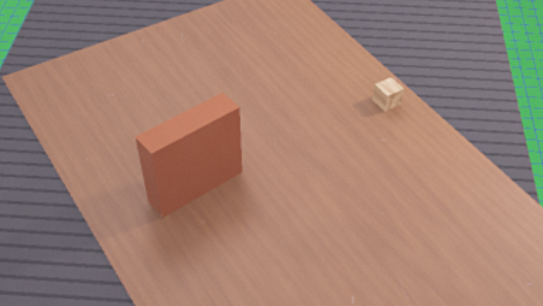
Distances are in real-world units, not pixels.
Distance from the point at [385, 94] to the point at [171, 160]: 22.9 centimeters
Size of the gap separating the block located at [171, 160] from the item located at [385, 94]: 15.8 centimeters
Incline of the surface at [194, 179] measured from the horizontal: 90°
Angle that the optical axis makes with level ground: 45°
